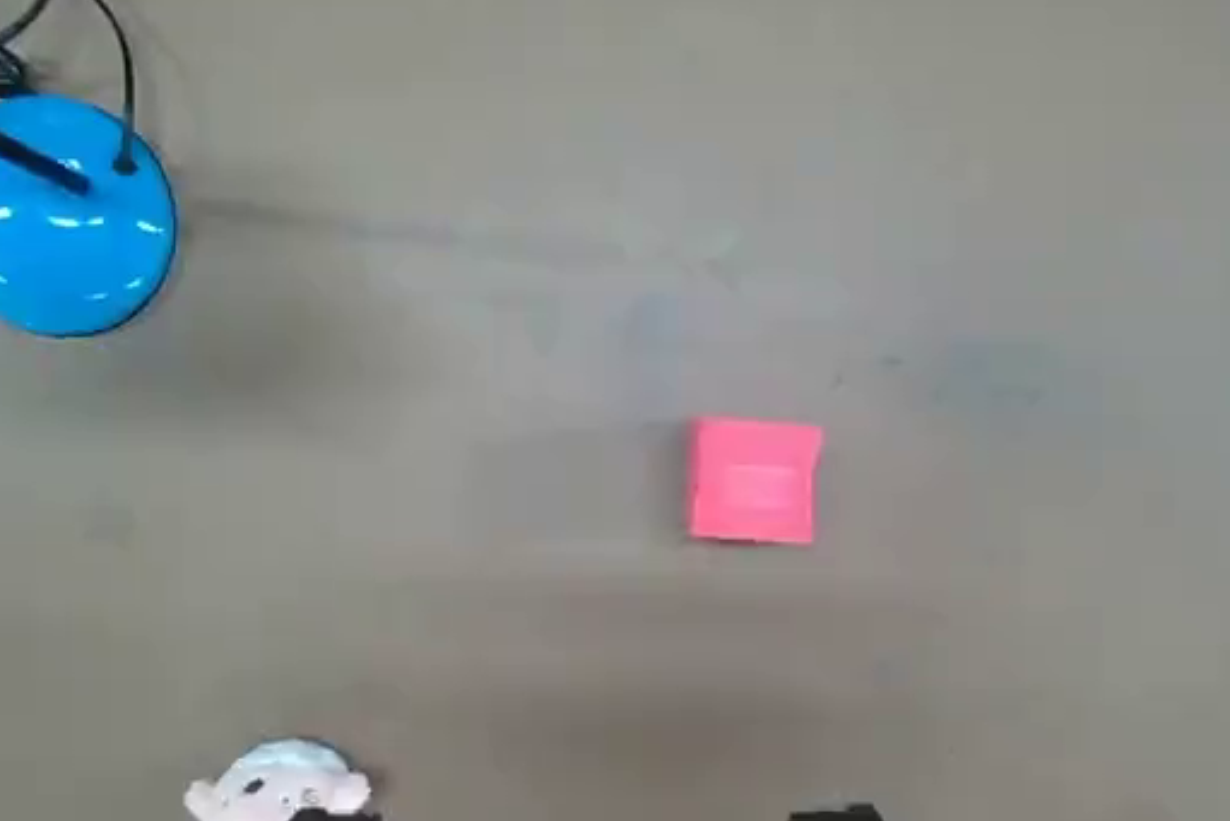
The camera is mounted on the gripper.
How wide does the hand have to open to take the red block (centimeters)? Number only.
6.1
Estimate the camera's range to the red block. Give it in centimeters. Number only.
46.9
